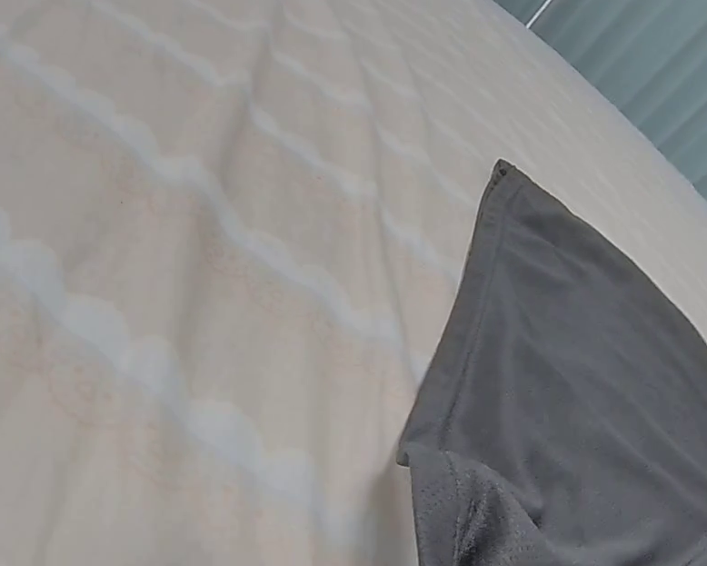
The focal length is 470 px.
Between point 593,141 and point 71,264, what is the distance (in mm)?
675

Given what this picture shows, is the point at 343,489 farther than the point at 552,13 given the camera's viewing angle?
No

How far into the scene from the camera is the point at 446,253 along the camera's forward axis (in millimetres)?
254

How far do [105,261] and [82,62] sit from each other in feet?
0.425

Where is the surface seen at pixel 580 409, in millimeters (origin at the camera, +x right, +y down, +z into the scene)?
(113, 60, 212)

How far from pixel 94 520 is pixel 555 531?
16.0cm

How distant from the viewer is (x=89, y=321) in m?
0.140

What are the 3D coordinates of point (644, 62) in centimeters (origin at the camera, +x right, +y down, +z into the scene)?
(89.0, -77.2, 133.5)

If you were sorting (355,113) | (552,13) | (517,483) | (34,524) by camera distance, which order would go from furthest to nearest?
(552,13) → (355,113) → (517,483) → (34,524)

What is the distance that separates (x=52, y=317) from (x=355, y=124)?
8.38 inches

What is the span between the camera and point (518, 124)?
1.548 ft

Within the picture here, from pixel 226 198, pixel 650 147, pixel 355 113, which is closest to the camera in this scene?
pixel 226 198

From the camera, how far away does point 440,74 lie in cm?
45.1

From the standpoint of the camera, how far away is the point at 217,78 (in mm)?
260

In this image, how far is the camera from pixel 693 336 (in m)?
0.348

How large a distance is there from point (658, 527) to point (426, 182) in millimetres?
238

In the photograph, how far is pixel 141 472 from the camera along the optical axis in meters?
0.118

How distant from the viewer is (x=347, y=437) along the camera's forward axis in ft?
0.505

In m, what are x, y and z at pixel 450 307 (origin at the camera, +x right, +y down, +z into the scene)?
(0.046, 0.011, 0.226)

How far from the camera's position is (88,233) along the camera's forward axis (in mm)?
160

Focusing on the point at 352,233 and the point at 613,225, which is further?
the point at 613,225

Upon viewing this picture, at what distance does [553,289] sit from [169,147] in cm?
22.4

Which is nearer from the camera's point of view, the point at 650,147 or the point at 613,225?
the point at 613,225
